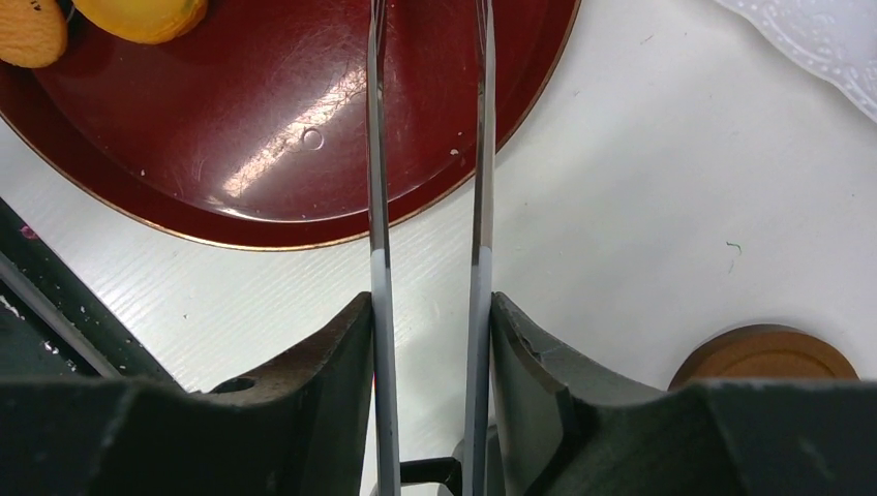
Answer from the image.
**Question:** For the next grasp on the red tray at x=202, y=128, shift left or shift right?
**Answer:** Going by the photo, left.

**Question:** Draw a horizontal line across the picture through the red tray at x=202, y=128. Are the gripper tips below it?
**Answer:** Yes.

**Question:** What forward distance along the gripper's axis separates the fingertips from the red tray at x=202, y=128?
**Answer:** Around 115 mm forward.

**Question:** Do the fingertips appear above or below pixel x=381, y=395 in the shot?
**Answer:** In the shot, the fingertips are above pixel x=381, y=395.

